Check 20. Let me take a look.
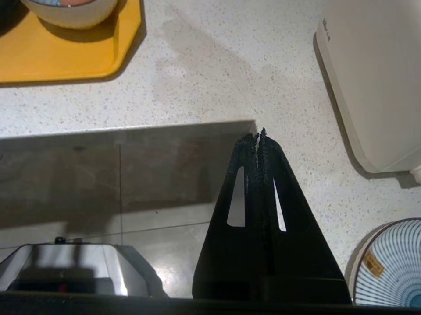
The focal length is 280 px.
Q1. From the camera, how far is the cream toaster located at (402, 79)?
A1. 0.236 m

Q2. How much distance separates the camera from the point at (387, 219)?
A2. 0.307 m

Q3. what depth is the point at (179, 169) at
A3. 1.326 m

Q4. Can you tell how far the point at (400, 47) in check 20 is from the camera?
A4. 0.235 m

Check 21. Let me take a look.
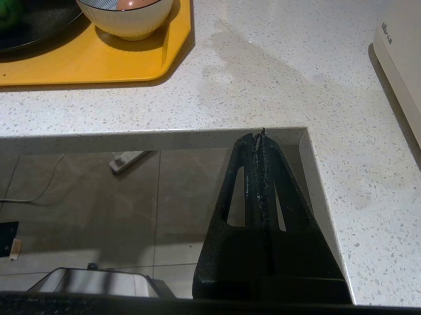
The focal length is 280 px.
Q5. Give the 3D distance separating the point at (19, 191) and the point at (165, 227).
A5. 0.705 m

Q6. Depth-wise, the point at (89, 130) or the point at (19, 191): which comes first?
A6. The point at (89, 130)

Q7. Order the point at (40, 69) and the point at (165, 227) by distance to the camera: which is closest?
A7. The point at (40, 69)

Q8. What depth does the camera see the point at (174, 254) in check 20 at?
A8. 1.086 m

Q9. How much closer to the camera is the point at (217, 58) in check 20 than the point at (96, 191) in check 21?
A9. 0.972 m

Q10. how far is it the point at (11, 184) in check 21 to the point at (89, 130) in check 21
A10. 1.331 m

